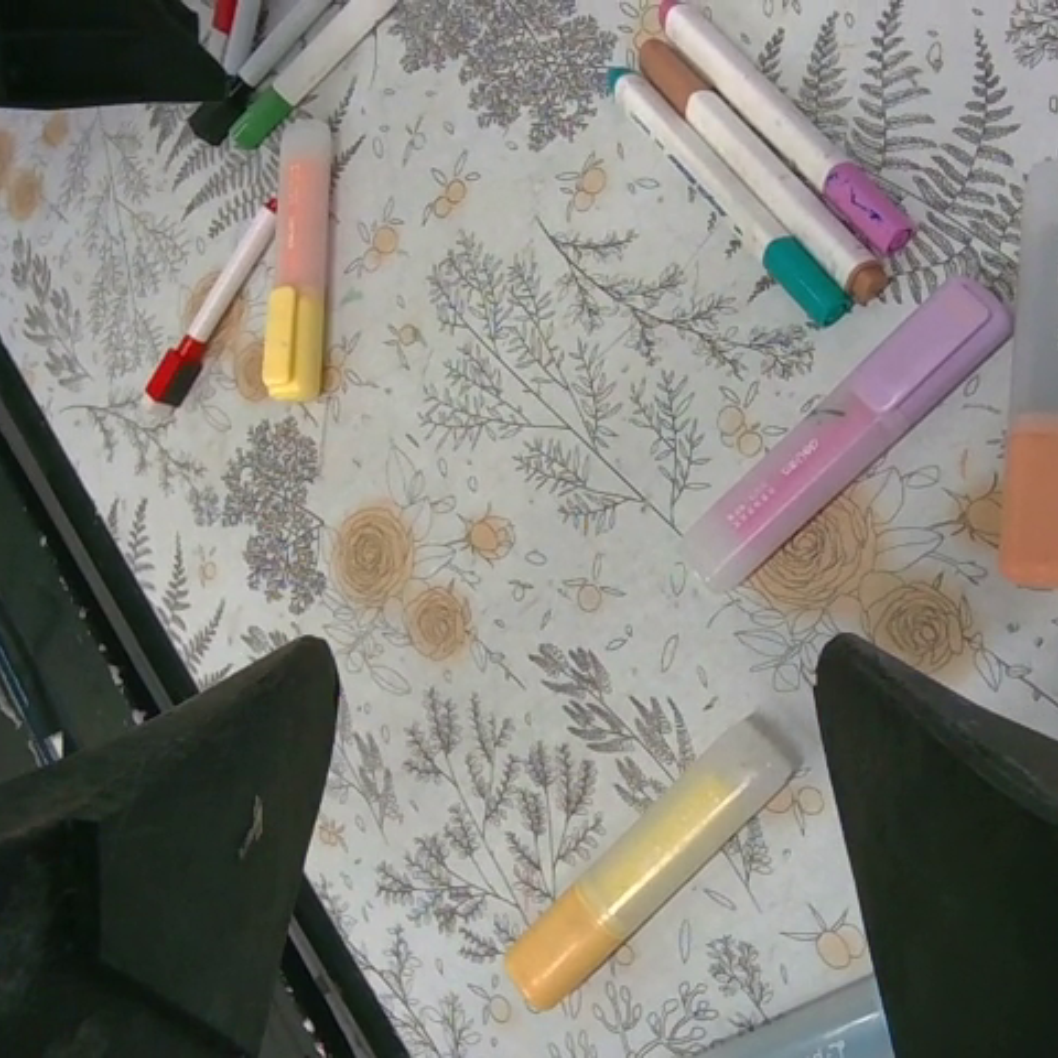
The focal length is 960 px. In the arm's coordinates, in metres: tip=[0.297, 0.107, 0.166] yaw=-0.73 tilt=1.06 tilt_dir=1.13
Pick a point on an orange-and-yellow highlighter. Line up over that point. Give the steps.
Orange-and-yellow highlighter: pixel (294, 307)
Where the gripper would land: (826, 653)
Error right in the picture ≈ -0.205 m
Error up in the picture ≈ 0.142 m
Picture right, in the arm's axes = (cos(yaw), sin(yaw)) = (cos(-0.73), sin(-0.73)) = (0.745, -0.667)
Picture up, in the arm's axes = (-sin(yaw), cos(yaw)) = (0.667, 0.745)
Move = error right × picture right + error up × picture up = -0.205 × (0.745, -0.667) + 0.142 × (0.667, 0.745) = (-0.058, 0.243) m
New position = tip + move = (0.297, 0.107) + (-0.058, 0.243) = (0.239, 0.350) m
Distance to move = √((-0.058)² + 0.243²) = 0.250 m
Lined up already (within 0.02 m)? 0.250 ≥ 0.02, so no
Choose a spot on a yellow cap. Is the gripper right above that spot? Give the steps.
Yellow cap: pixel (567, 946)
Where the gripper would land: (826, 653)
Error right in the picture ≈ -0.082 m
Error up in the picture ≈ -0.092 m
Picture right, in the arm's axes = (cos(yaw), sin(yaw)) = (cos(-0.73), sin(-0.73)) = (0.745, -0.667)
Picture up, in the arm's axes = (-sin(yaw), cos(yaw)) = (0.667, 0.745)
Move = error right × picture right + error up × picture up = -0.082 × (0.745, -0.667) + (-0.092) × (0.667, 0.745) = (-0.122, -0.014) m
New position = tip + move = (0.297, 0.107) + (-0.122, -0.014) = (0.175, 0.093) m
Distance to move = √((-0.122)² + (-0.014)²) = 0.123 m
Lined up (within 0.02 m)? 0.123 ≥ 0.02, so no
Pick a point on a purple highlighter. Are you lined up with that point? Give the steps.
Purple highlighter: pixel (957, 329)
Where the gripper would land: (826, 653)
Error right in the picture ≈ 0.044 m
Error up in the picture ≈ 0.090 m
Picture right, in the arm's axes = (cos(yaw), sin(yaw)) = (cos(-0.73), sin(-0.73)) = (0.745, -0.667)
Picture up, in the arm's axes = (-sin(yaw), cos(yaw)) = (0.667, 0.745)
Move = error right × picture right + error up × picture up = 0.044 × (0.745, -0.667) + 0.090 × (0.667, 0.745) = (0.093, 0.038) m
New position = tip + move = (0.297, 0.107) + (0.093, 0.038) = (0.390, 0.145) m
Distance to move = √(0.093² + 0.038²) = 0.100 m
Lined up (within 0.02 m)? 0.100 ≥ 0.02, so no
